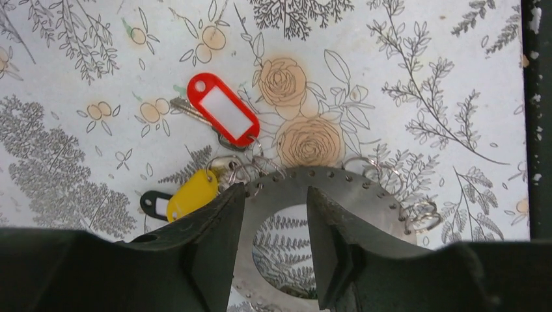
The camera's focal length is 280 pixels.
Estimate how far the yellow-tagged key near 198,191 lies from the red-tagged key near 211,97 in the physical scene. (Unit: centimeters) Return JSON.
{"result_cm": 6.1}

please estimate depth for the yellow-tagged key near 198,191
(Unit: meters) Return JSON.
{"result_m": 0.178}

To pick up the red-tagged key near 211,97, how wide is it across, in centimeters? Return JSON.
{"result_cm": 2.2}

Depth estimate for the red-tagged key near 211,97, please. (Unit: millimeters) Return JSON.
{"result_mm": 158}

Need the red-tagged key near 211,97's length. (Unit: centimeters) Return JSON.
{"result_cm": 4.8}

